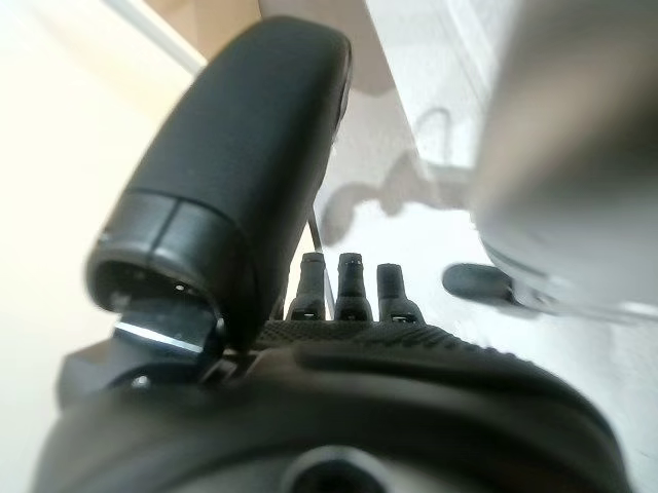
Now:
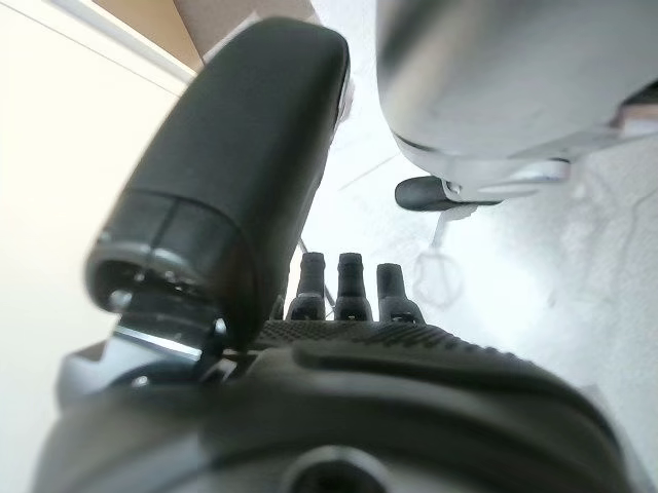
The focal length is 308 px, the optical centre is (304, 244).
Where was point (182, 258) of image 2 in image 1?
on the gripper
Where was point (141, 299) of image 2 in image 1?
on the gripper
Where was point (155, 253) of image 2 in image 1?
on the gripper
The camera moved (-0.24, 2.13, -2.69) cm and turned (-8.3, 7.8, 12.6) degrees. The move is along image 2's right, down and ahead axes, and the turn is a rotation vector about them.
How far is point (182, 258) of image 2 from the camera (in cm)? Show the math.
In image 1: it moves with the camera, so can't triangulate
Depth ≈ 4.7 cm
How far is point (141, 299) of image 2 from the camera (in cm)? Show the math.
In image 1: it moves with the camera, so can't triangulate
Depth ≈ 5.7 cm
